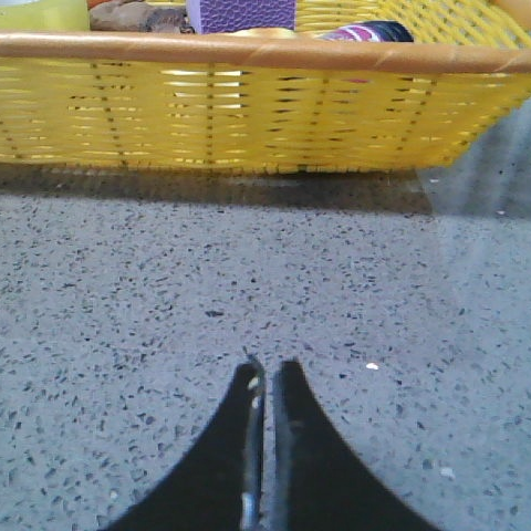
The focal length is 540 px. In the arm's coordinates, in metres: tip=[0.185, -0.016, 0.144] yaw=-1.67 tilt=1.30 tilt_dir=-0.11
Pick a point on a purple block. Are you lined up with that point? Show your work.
Purple block: at (210, 16)
Where the gripper would land if lowered vertically: (266, 498)
Gap right in the image ≈ -0.026 m
Gap up in the image ≈ 0.270 m
Image right, in the arm's axes = (cos(yaw), sin(yaw)) = (cos(-1.67), sin(-1.67)) = (-0.099, -0.995)
Image up, in the arm's axes = (-sin(yaw), cos(yaw)) = (0.995, -0.099)
Move = gap right × image right + gap up × image up = -0.026 × (-0.099, -0.995) + 0.270 × (0.995, -0.099) = (0.271, -0.001) m
Target = tip + move = (0.185, -0.016) + (0.271, -0.001) = (0.456, -0.017) m
Distance to move = √(0.271² + (-0.001)²) = 0.271 m
Lined up (within 0.02 m)? 0.271 ≥ 0.02, so no
